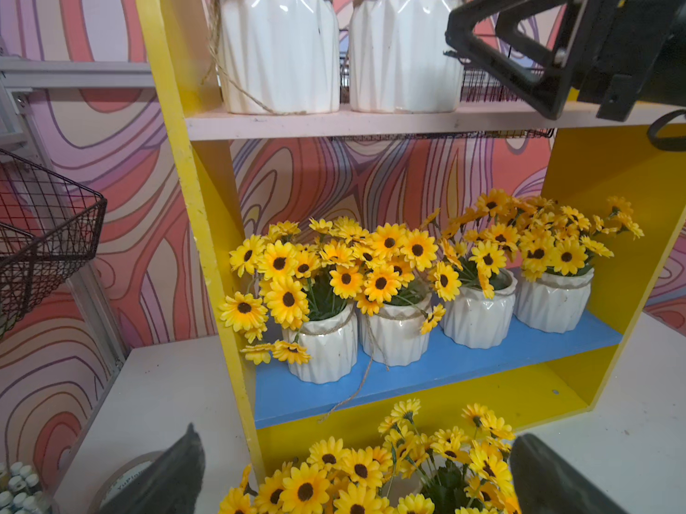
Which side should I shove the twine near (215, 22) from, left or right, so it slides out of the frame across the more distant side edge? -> left
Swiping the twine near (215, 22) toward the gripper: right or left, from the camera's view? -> right
